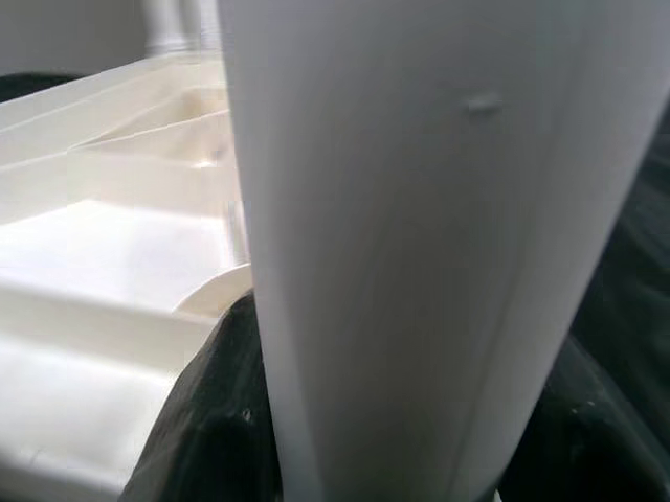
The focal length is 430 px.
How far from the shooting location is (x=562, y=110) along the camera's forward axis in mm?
48

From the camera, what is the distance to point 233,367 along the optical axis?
0.195 ft

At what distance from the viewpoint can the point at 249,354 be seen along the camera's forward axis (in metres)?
0.061

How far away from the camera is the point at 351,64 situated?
0.048 m

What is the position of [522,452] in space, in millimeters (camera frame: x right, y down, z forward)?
(26, 29, 59)

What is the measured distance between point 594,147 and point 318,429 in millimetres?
50

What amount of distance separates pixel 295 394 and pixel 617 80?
5.5 centimetres

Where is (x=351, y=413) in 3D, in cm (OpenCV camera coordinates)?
(0.2, 2.2, 5.6)

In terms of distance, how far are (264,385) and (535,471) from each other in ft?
0.127

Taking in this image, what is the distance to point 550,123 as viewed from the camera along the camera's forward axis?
4.9 centimetres

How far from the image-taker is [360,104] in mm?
49

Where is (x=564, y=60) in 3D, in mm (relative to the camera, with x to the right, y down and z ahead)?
(25, -20, 47)

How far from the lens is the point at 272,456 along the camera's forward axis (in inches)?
2.37

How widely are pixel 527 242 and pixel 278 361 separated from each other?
0.119 ft

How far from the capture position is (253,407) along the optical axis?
0.185 feet

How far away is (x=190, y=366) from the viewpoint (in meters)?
0.064
